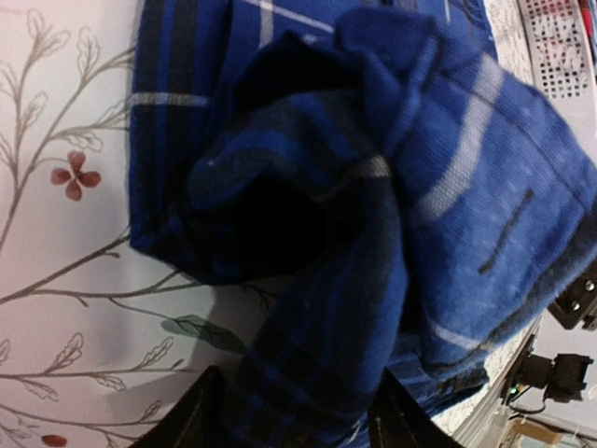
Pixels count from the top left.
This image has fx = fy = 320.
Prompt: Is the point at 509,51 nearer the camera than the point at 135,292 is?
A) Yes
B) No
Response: B

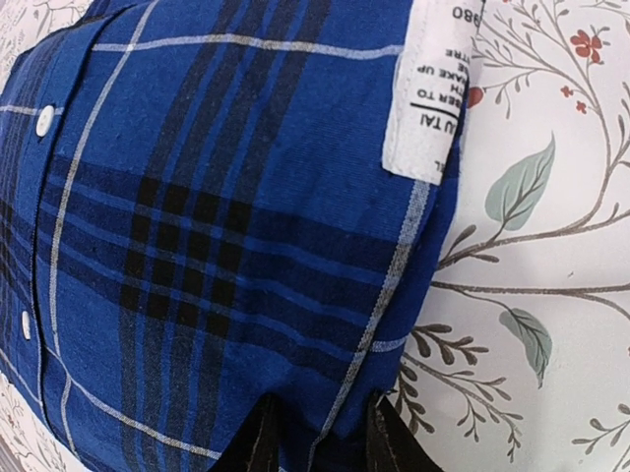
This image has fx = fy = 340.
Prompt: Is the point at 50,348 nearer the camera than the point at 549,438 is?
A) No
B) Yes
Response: A

